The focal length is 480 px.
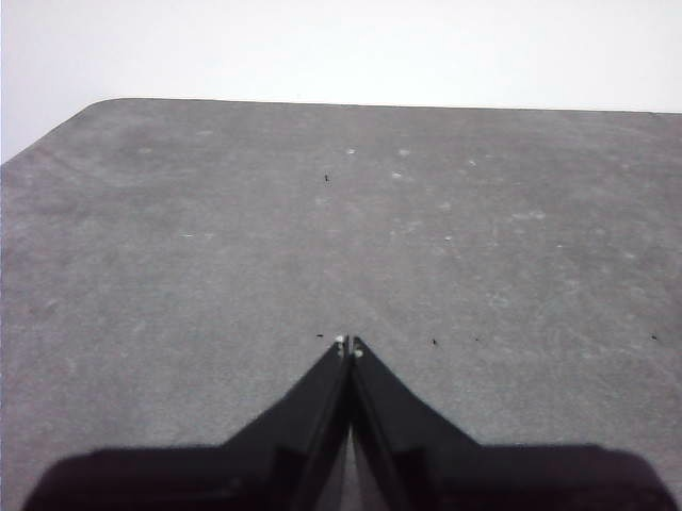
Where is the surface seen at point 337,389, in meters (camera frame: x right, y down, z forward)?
(-0.002, 0.029, 0.104)

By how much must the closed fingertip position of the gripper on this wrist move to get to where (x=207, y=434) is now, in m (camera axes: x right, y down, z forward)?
(-0.072, 0.064, 0.114)

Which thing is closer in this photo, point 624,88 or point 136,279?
point 136,279

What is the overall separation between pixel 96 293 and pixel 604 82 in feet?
2.466

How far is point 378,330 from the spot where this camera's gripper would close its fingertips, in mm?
187

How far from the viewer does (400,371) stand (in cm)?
28.9

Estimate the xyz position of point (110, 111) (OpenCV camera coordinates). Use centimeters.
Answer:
(-33.6, -20.4, 68.5)

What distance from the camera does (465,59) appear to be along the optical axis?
712mm

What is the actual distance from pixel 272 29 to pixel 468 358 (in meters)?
0.565

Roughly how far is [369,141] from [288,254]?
28.5cm

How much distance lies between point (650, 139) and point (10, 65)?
89.3cm

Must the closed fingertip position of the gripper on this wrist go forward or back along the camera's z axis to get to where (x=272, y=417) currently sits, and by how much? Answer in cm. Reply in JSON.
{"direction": "back", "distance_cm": 4.5}

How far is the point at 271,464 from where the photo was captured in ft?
0.180

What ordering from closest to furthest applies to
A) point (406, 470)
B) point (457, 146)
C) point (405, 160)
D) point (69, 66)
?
1. point (406, 470)
2. point (405, 160)
3. point (457, 146)
4. point (69, 66)

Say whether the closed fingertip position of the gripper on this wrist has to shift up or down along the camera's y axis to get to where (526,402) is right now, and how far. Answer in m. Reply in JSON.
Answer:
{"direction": "down", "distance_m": 0.055}

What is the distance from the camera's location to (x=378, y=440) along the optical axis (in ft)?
0.272

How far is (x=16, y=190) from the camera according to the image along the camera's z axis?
1.535 feet

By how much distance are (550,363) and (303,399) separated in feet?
0.808

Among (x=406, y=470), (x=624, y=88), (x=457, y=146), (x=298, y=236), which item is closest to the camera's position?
(x=406, y=470)

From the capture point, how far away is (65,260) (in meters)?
0.371

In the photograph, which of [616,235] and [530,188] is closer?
[616,235]

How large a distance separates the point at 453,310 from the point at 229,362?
0.155m

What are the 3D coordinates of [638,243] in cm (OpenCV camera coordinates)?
(25.4, -1.1, 42.6)

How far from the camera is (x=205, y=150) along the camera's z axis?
57.2 centimetres

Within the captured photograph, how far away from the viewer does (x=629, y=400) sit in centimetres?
27.6

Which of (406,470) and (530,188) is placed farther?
(530,188)

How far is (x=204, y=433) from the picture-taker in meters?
0.248
